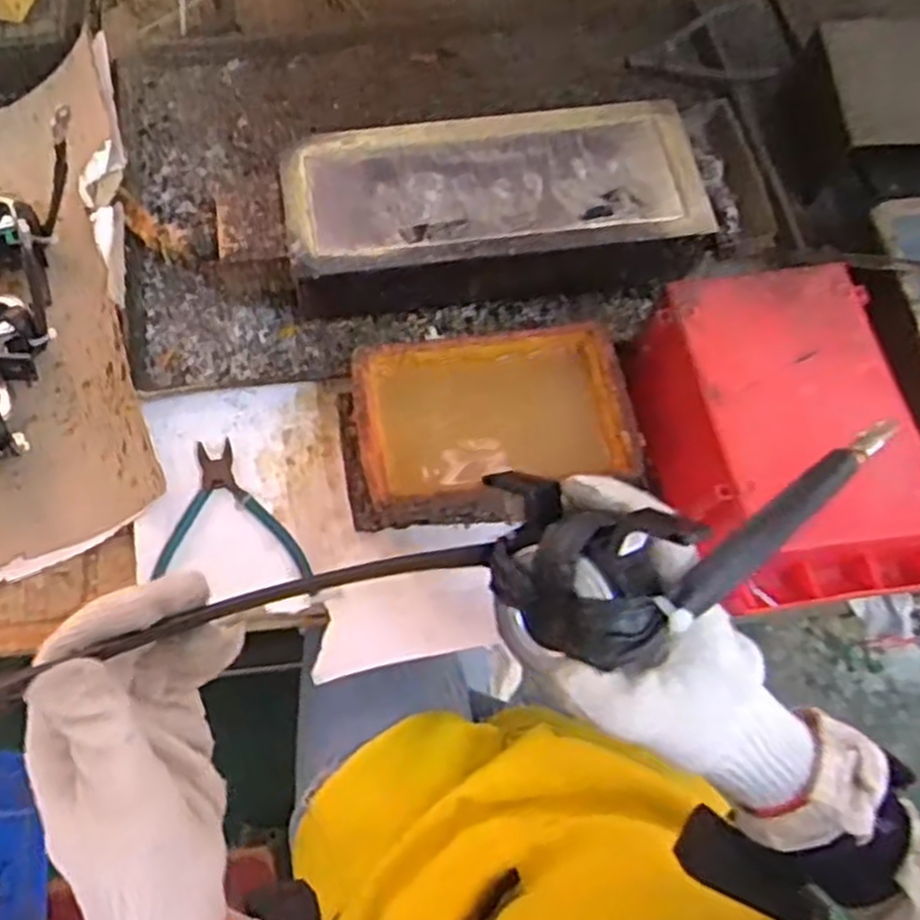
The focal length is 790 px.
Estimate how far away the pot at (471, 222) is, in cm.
68.5
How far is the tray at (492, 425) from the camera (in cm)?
61.2
